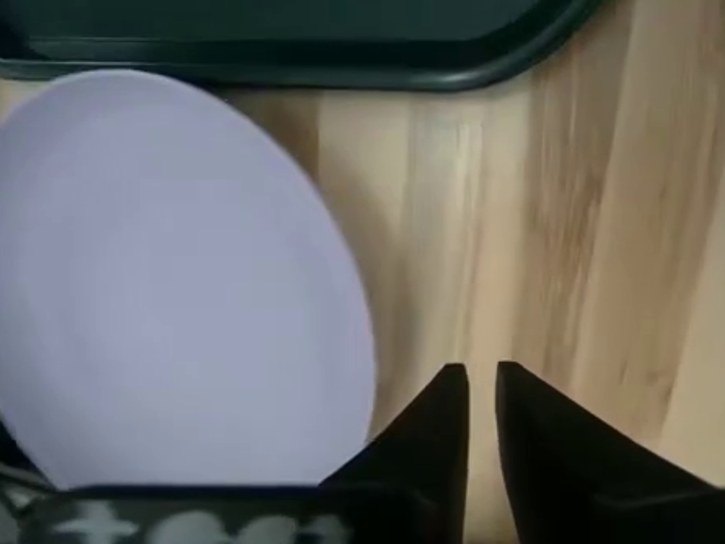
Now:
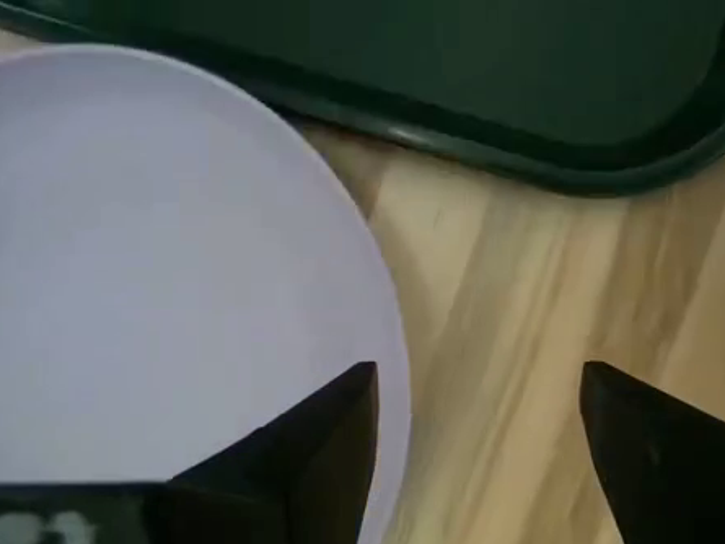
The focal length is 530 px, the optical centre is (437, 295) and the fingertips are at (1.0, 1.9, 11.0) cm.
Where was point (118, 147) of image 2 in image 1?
[125, 150]
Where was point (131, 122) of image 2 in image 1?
[126, 128]
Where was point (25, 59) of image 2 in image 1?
[31, 102]
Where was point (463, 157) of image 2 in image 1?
[376, 85]
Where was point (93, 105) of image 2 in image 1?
[96, 121]
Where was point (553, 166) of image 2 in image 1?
[449, 71]
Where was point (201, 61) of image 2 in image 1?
[160, 61]
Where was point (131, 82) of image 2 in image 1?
[112, 96]
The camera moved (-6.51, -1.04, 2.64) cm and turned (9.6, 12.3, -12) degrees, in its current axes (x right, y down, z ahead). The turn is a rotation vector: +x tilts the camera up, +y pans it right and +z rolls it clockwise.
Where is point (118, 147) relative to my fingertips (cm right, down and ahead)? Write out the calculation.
Same point in image 1: (125, 150)
Lens distortion: small
With the camera's turn undone = (125, 150) rotated by (-9.6, -12.3, 12) degrees = (2, 146)
Disparity in x = 2 - 118 = -116 px
Pixels from centre = 2 - 437 = -435 px
Depth = (focal length × move right - pixels from centre × move ahead) / disparity = (530 × (-6.51) - (-435) × 2.64) / (-116) = (-3450.3 - (-1148.4)) / (-116) = -2301.9 / (-116) = 19.8 cm
Right of the camera ≈ -12.1 cm
Down from the camera ≈ -5.6 cm
From the fingertips = (right, down, depth) - fingertips = (-12.1, -5.6, 19.8) - (1.0, 1.9, 11.0) = (-13.1, -7.5, 8.8) cm
Between the fingers? no
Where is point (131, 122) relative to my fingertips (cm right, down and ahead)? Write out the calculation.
Same point in image 1: (126, 128)
Lens distortion: small
With the camera's turn undone = (126, 128) rotated by (-9.6, -12.3, 12) degrees = (12, 124)
Disparity in x = 12 - 131 = -119 px
Pixels from centre = 12 - 437 = -425 px
Depth = (focal length × move right - pixels from centre × move ahead) / disparity = (530 × (-6.51) - (-425) × 2.64) / (-119) = (-3450.3 - (-1122)) / (-119) = -2328.3 / (-119) = 19.6 cm
Right of the camera ≈ -11.5 cm
Down from the camera ≈ -6.5 cm
From the fingertips = (right, down, depth) - fingertips = (-11.5, -6.5, 19.6) - (1.0, 1.9, 11.0) = (-12.5, -8.4, 8.6) cm
Between the fingers? no
